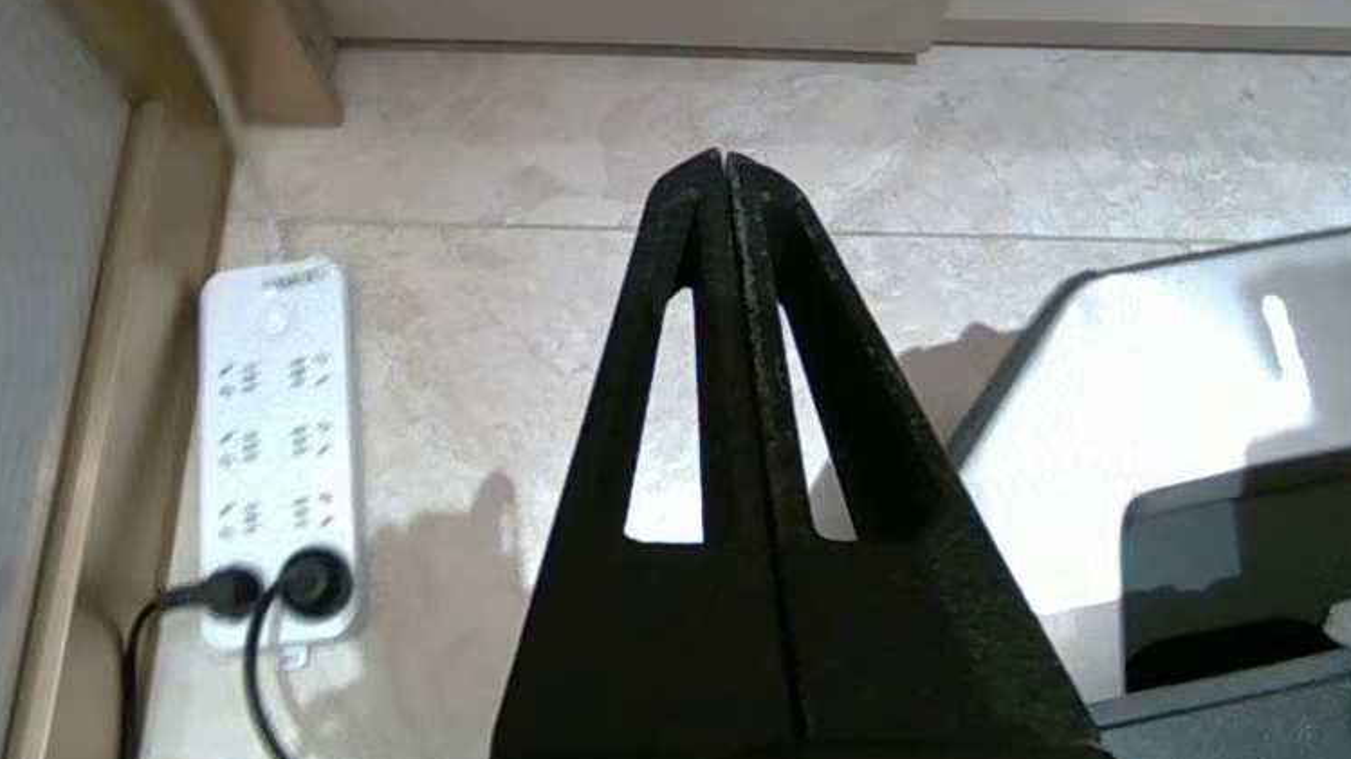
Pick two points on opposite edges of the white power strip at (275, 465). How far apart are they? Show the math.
Physical size ≈ 24.1 cm
Opposite edges: (264, 265), (286, 644)
Apparent size = √((286 − 264)² + (644 − 265)²) = 380 px
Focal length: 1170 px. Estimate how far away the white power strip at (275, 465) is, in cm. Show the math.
Distance from the camera = focal length × physical size ÷ apparent size = 1170 × 24.1 ÷ 380 = 74.2 cm
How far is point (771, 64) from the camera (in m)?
0.838
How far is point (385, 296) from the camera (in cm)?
79.1
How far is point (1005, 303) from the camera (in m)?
0.775
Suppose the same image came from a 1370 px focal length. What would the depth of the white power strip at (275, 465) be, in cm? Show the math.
Distance from the camera = focal length × physical size ÷ apparent size = 1370 × 24.1 ÷ 380 = 86.9 cm
